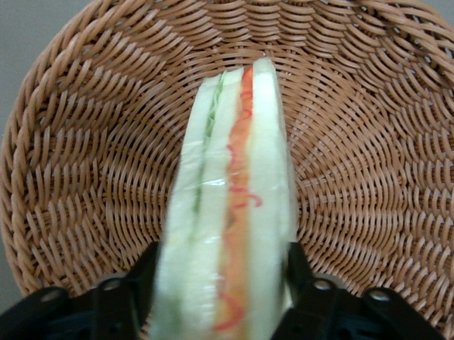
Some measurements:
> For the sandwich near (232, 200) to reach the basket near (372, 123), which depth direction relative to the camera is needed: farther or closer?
Farther.
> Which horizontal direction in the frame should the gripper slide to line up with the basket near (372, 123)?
Right.
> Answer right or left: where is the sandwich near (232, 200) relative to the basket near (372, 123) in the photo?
Left.
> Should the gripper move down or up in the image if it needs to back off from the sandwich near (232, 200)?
Down.
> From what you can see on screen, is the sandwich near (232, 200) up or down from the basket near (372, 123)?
Down.
